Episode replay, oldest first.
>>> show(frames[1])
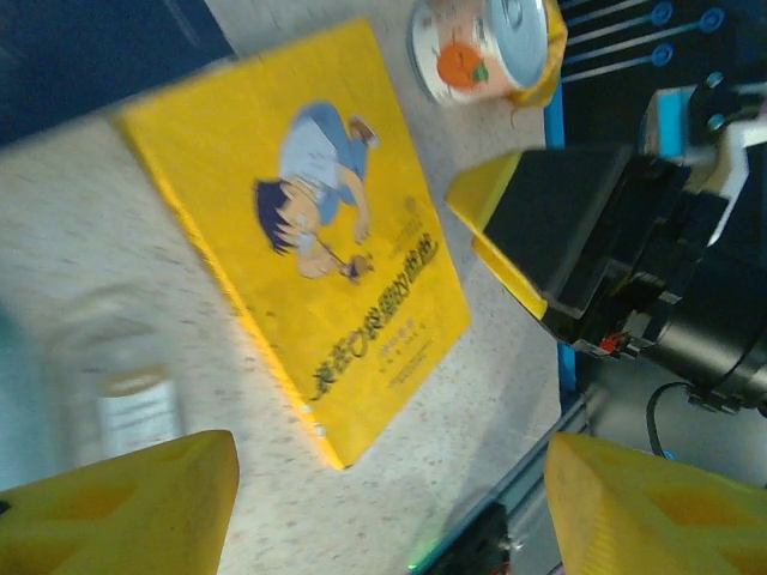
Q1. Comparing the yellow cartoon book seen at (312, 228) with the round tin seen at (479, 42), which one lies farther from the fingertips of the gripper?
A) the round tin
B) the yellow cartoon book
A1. A

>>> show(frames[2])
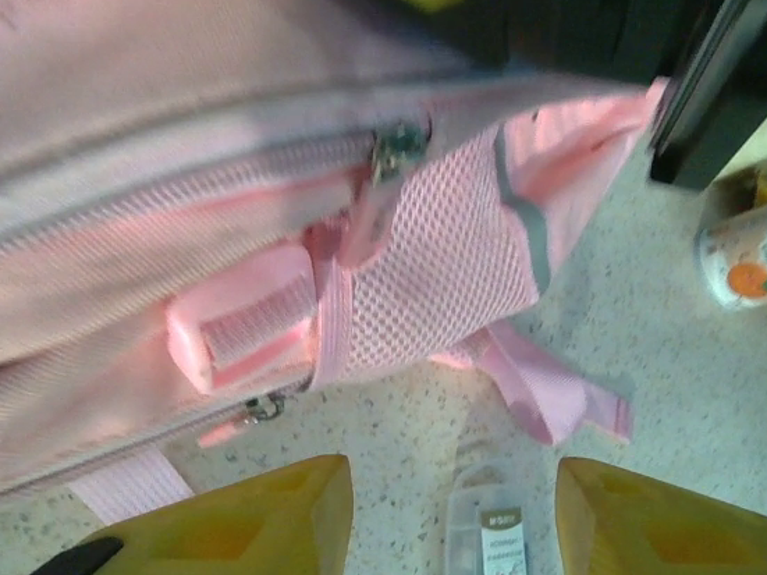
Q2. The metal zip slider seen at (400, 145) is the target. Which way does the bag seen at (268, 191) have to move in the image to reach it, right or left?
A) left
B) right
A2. B

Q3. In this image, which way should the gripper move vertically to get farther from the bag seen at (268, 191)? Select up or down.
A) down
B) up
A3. A

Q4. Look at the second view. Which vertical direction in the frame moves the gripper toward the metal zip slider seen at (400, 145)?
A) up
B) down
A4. A

